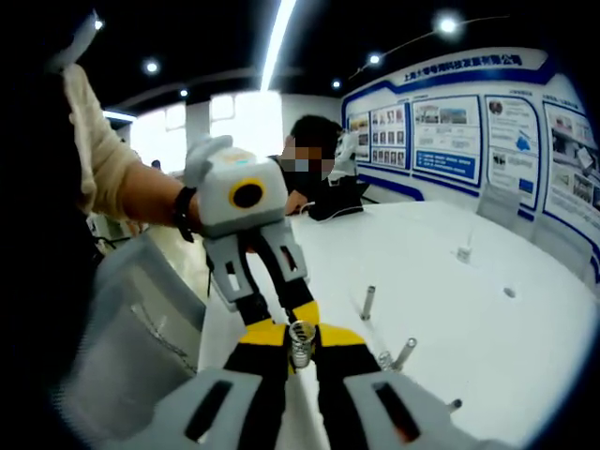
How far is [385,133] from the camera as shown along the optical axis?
288.0cm

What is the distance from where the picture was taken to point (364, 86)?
120.63 inches

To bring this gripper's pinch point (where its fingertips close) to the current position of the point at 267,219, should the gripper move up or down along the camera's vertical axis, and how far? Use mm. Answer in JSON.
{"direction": "up", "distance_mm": 73}

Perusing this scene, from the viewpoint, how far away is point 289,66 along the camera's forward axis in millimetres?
2875

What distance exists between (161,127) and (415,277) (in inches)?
214.54

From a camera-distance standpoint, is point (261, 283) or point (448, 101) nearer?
point (261, 283)

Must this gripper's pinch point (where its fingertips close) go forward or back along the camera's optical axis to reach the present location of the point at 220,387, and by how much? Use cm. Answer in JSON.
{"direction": "back", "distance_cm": 8.1}

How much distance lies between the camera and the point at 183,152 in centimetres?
380.3

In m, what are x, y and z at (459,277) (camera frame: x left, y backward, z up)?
(-0.345, -0.326, -0.099)

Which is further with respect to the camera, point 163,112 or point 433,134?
point 163,112

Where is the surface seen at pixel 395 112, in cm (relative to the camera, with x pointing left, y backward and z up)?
(-148.2, -250.3, 192.3)

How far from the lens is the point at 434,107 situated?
1.735m

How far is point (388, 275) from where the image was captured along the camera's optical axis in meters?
0.367

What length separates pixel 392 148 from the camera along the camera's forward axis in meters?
2.820

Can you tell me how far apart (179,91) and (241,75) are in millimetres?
1529

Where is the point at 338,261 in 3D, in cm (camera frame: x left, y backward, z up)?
(-8.0, -43.1, -6.4)

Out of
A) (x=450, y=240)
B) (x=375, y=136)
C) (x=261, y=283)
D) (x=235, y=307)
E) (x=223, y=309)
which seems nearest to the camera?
(x=235, y=307)

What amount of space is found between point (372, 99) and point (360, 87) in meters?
0.588

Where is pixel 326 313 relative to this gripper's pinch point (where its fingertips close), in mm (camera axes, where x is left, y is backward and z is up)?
(-32, -159, -64)

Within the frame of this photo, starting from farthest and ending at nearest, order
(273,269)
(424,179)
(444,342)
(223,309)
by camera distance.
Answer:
(424,179)
(223,309)
(444,342)
(273,269)

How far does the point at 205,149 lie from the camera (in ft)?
0.432

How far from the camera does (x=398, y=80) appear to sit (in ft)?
7.053

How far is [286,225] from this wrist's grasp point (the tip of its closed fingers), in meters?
0.092

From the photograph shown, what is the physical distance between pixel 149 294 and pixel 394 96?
11.808 feet

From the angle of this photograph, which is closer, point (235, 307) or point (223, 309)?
point (235, 307)

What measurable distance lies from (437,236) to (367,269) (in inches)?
12.66

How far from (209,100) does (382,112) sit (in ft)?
12.491
